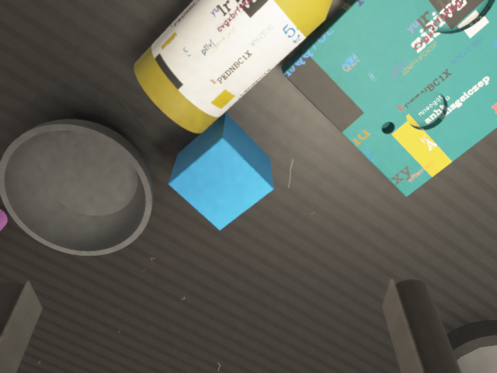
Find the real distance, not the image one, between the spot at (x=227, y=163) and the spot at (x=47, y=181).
~5.7 in
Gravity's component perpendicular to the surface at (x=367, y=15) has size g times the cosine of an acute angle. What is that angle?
~0 deg
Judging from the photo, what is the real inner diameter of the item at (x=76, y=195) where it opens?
~3.6 in
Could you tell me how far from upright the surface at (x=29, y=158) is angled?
~34 deg
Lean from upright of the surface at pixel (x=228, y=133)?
~0 deg
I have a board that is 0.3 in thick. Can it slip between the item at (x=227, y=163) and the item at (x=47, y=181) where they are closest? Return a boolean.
true
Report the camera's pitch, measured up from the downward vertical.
~29 deg
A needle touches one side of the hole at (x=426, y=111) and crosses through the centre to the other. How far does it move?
~1.0 in
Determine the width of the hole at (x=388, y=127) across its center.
~0.3 in
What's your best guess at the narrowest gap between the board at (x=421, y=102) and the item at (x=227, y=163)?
~1.8 in
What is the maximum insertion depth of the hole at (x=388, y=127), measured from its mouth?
~0.4 in
